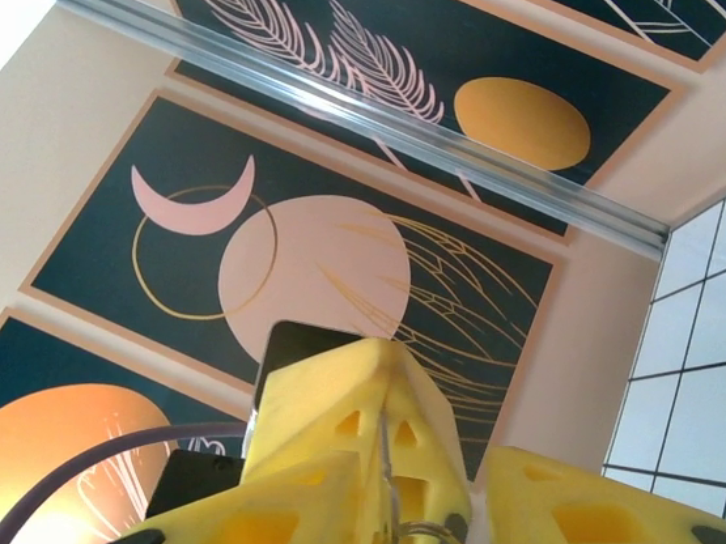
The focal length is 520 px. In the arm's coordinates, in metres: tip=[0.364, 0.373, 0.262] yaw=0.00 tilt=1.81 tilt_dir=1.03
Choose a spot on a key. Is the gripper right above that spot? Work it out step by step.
Key: pixel (387, 459)
Spot straight below the gripper: right of the image
Offset right in the image ≈ -0.003 m
Offset up in the image ≈ 0.012 m
Image right, in the arm's axes = (cos(yaw), sin(yaw)) = (cos(0.00), sin(0.00)) = (1.000, 0.000)
Image up, in the arm's axes = (-sin(yaw), cos(yaw)) = (0.000, 1.000)
Move = offset right × image right + offset up × image up = -0.003 × (1.000, 0.000) + 0.012 × (0.000, 1.000) = (-0.003, 0.012) m
New position = tip + move = (0.364, 0.373) + (-0.003, 0.012) = (0.361, 0.385) m
Distance to move = √((-0.003)² + 0.012²) = 0.012 m
Lined up (within 0.02 m)? 0.012 < 0.02, so yes
